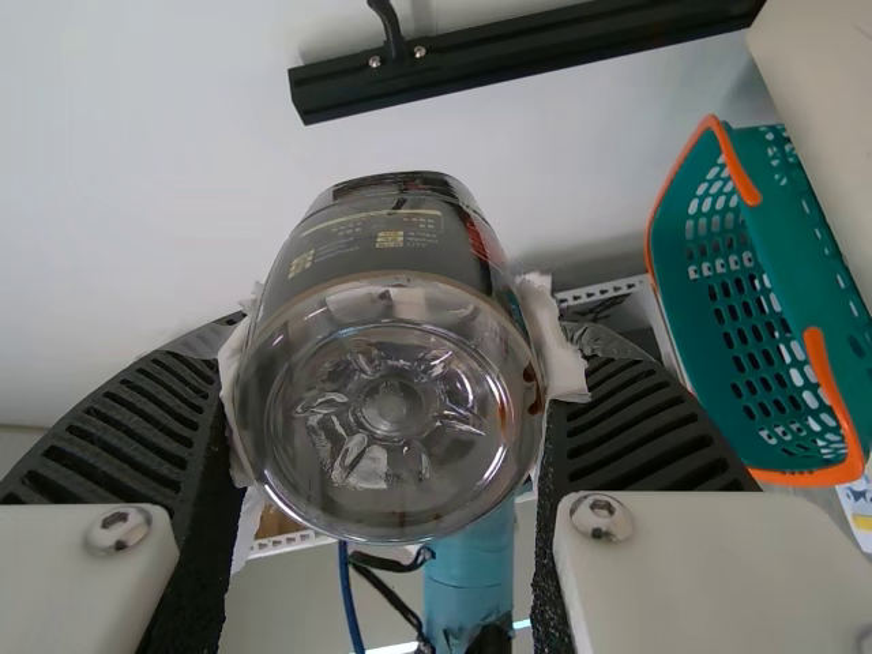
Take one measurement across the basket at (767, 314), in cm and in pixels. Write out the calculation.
Physical size ≈ 39.1 cm
Edge pixels: (687, 145), (840, 483)
Size in pixels = √((840 - 687)² + (483 - 145)²) = 371 px
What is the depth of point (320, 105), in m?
0.524
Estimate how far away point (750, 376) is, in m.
0.693
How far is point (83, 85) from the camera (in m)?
0.499
